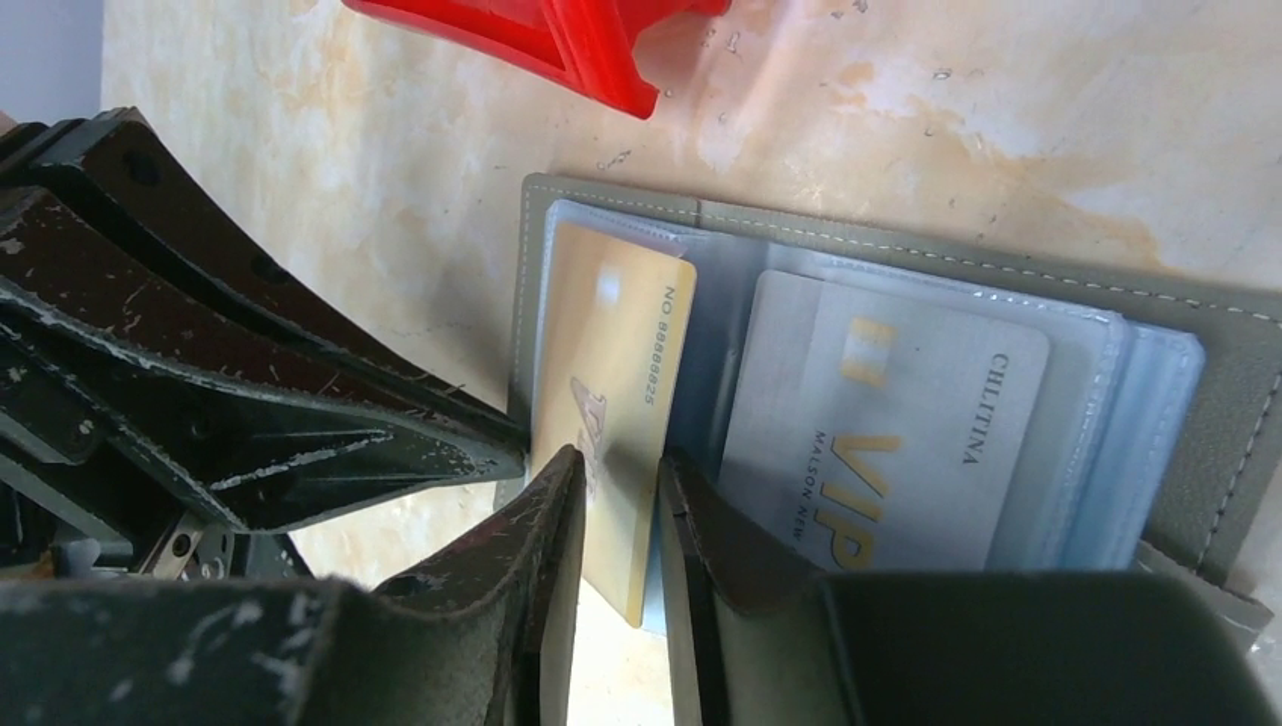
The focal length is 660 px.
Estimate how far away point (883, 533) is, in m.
0.116
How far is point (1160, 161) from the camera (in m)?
0.097
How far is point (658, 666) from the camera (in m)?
0.168
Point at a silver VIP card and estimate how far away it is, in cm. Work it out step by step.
Location: (888, 381)
Edges: (734, 404), (1013, 466)
Span in pixels = √((1013 - 734)² + (466 - 404)²) = 286 px
Real span ≈ 5.1 cm
Depth = focal length · real span / span in pixels = 660 · 5.1 / 286 = 11.8 cm
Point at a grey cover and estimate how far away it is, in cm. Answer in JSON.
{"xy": [1226, 457], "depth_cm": 9.4}
